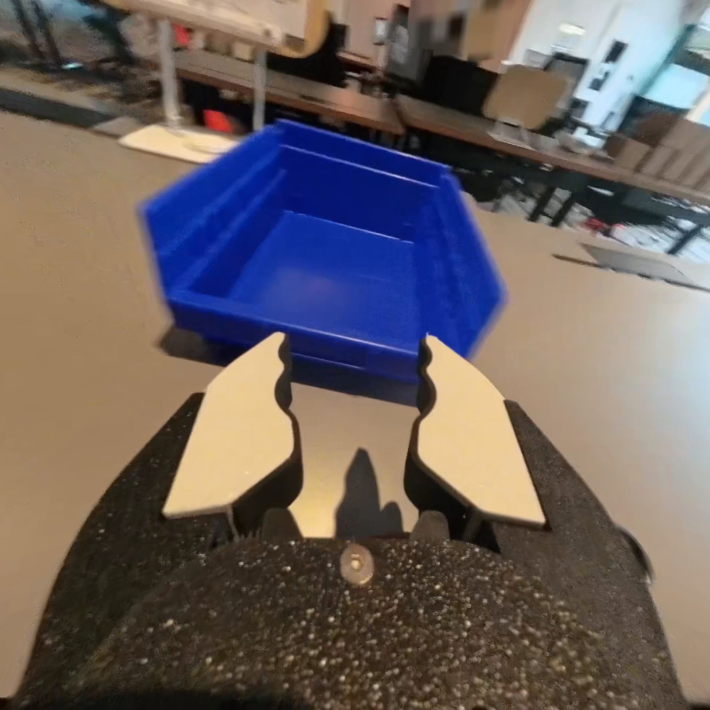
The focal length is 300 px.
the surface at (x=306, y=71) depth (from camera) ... 244.0 cm
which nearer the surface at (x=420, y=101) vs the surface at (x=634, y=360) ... The surface at (x=634, y=360)
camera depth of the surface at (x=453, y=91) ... 194.8 cm
